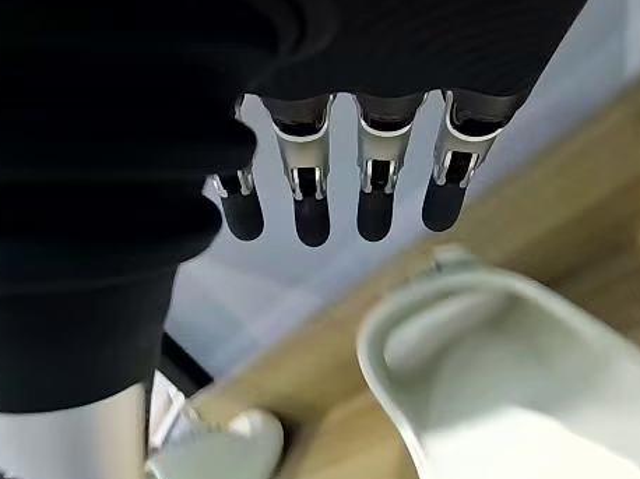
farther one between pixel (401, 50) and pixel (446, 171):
pixel (446, 171)
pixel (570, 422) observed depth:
0.148m
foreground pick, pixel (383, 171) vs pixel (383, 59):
pixel (383, 59)
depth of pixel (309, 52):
0.069m
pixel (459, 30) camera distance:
0.071m
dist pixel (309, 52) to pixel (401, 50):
0.016m
